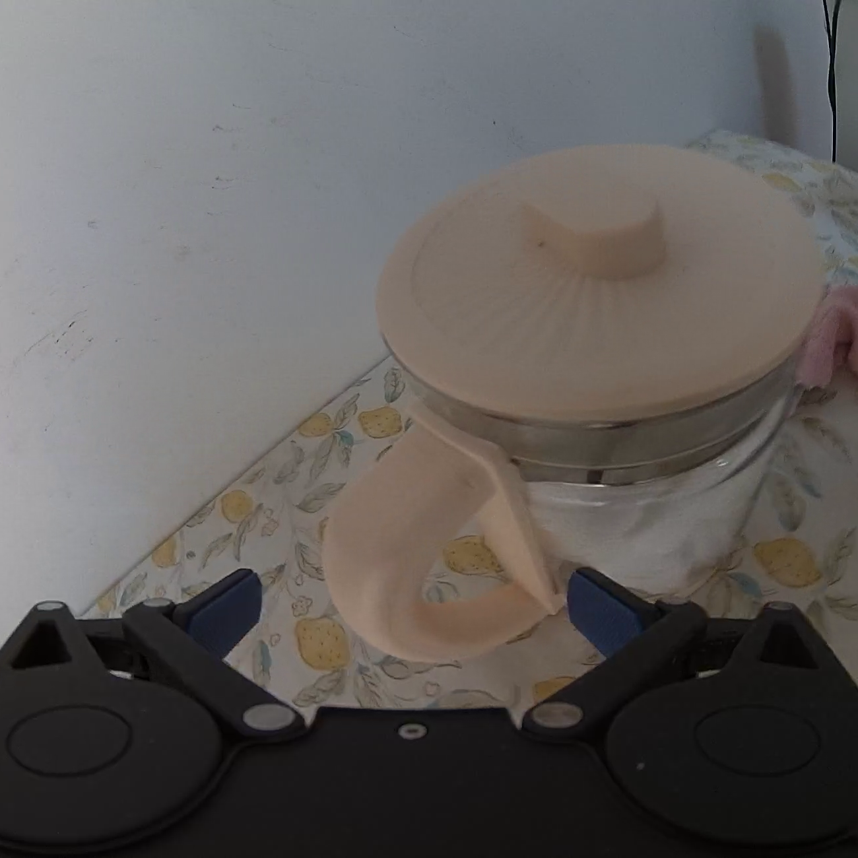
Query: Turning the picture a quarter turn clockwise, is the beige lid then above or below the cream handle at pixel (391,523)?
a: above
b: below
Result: b
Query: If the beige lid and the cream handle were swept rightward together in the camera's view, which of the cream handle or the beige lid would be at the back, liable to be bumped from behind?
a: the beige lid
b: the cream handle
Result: b
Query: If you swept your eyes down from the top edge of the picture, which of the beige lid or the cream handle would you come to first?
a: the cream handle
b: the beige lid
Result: b
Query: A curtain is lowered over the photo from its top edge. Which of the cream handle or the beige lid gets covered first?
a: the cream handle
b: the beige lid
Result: b
